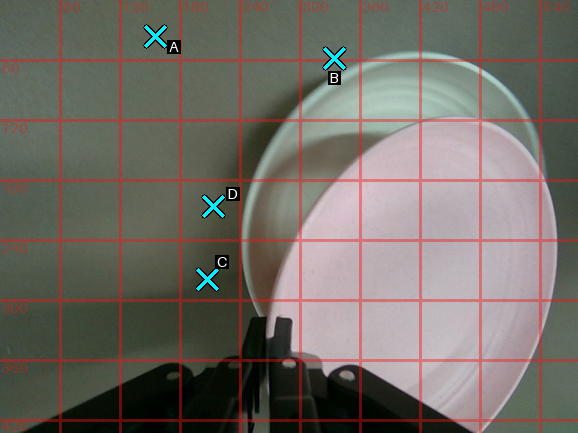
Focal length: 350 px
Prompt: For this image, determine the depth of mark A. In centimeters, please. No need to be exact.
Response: 17

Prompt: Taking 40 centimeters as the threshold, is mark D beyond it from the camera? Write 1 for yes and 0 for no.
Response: 0

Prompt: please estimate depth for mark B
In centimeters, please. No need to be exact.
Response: 20

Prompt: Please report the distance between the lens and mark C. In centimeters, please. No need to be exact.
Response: 21

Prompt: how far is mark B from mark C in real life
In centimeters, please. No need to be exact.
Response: 15

